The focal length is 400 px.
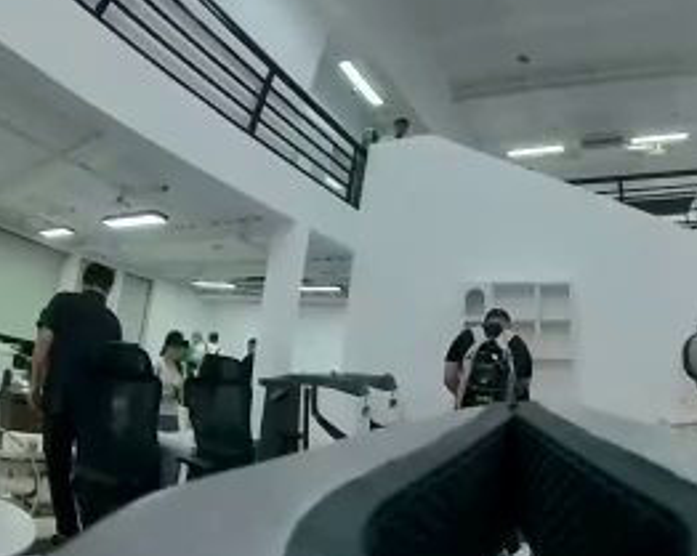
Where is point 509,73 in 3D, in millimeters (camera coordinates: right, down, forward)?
(2554, -3492, 5862)

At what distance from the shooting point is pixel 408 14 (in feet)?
17.011

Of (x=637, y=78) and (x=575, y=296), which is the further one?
(x=637, y=78)

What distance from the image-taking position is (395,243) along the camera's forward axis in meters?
4.155

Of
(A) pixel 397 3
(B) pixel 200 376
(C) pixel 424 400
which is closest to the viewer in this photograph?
(B) pixel 200 376

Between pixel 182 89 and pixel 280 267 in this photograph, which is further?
pixel 280 267

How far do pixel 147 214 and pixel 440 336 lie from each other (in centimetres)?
307.8

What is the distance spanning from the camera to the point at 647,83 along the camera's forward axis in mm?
4955

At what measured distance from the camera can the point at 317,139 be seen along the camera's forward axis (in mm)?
4617

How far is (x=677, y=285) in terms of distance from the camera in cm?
263.1

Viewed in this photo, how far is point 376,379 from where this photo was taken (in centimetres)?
349.1

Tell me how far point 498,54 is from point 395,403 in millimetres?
5437

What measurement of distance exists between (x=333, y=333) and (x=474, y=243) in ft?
12.896

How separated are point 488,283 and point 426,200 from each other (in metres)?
1.151

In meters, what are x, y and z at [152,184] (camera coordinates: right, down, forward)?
(-1.940, -0.836, 3.999)

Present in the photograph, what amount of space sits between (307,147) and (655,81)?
19.029 feet

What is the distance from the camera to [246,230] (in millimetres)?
4848

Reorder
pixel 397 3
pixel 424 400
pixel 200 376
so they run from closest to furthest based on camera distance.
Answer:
pixel 200 376, pixel 424 400, pixel 397 3

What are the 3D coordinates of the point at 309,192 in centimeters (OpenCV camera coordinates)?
(-38.1, -79.0, 389.2)

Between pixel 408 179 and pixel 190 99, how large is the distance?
2330mm

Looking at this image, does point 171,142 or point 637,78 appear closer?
point 171,142

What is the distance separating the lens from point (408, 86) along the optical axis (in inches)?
219.73

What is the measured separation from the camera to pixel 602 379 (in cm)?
280.6
